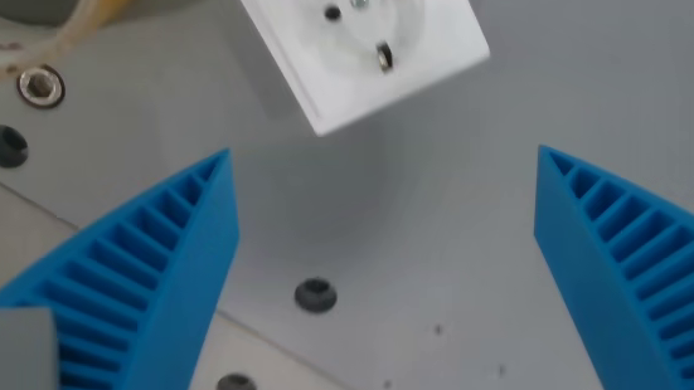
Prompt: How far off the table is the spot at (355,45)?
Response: about 35 mm

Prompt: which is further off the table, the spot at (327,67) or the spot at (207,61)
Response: the spot at (327,67)

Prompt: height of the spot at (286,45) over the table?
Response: about 49 mm

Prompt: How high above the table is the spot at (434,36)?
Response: about 49 mm

